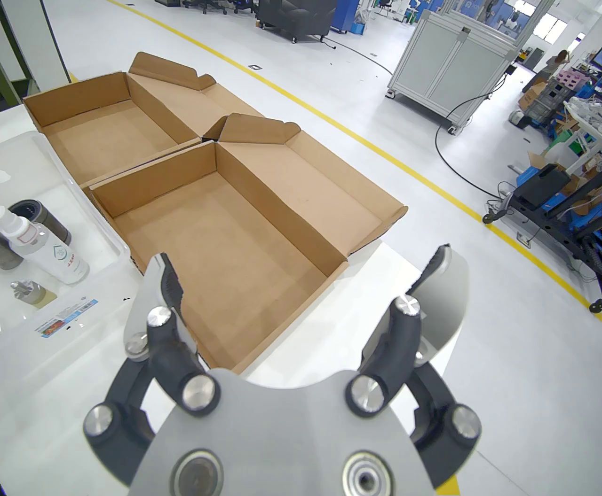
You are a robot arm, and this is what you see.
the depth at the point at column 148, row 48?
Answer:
2.100 metres
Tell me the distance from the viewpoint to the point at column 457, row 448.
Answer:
0.057 metres
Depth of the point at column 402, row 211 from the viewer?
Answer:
0.482 metres
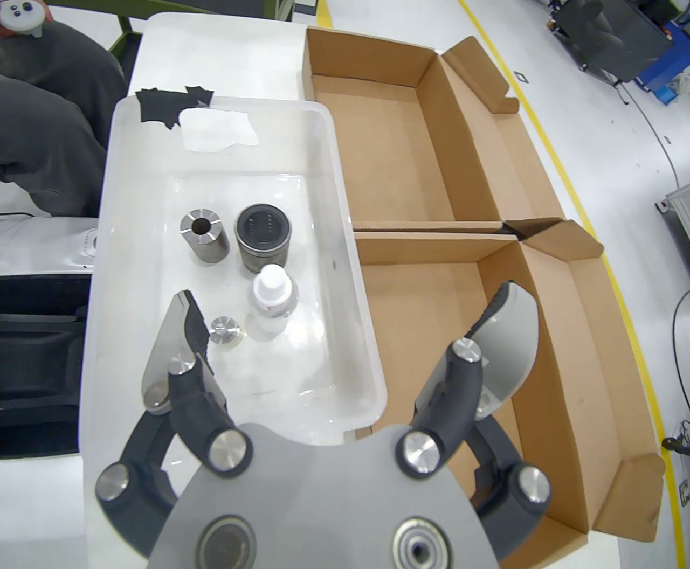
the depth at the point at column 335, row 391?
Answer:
0.268 metres
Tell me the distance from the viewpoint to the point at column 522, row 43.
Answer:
2.142 metres
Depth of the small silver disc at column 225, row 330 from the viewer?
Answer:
0.226 metres
